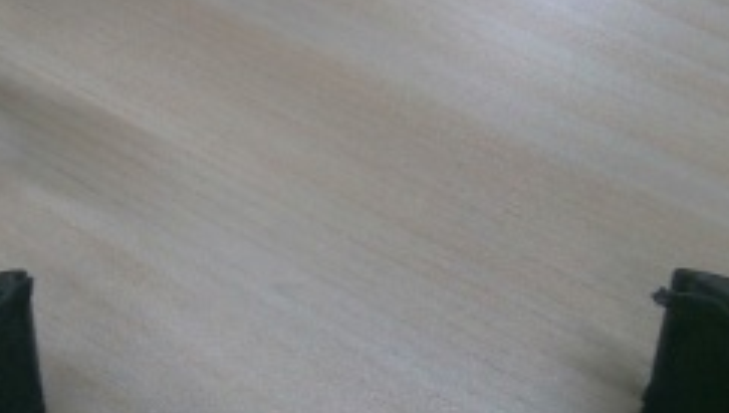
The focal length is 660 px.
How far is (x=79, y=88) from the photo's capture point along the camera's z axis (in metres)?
0.126

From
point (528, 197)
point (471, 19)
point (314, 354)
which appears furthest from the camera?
point (471, 19)

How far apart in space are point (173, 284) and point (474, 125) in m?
0.065

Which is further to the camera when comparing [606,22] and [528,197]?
[606,22]

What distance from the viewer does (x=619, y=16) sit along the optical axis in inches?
5.98

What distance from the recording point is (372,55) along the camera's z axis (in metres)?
0.139

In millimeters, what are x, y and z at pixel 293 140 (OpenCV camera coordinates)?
(-14, -13, 125)

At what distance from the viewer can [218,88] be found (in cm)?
13.0

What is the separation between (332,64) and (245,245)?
0.148 feet

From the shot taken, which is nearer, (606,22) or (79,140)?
(79,140)

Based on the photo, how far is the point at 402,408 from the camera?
0.102m

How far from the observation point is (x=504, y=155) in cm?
12.9

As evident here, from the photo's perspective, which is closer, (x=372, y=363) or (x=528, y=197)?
(x=372, y=363)

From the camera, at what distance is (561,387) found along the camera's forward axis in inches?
4.20

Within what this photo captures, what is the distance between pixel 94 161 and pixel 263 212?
0.034 m

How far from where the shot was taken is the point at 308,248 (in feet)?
0.372

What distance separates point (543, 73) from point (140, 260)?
8.9cm

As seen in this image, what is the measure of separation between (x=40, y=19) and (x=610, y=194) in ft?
0.395

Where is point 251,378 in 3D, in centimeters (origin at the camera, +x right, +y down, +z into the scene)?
(-1.8, 2.7, 10.1)

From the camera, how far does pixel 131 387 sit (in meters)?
0.098

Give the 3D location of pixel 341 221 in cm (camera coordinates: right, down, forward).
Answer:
(-0.4, 0.3, 11.7)

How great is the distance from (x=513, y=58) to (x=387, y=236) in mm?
51

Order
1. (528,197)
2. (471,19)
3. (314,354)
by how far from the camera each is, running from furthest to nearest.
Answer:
(471,19)
(528,197)
(314,354)
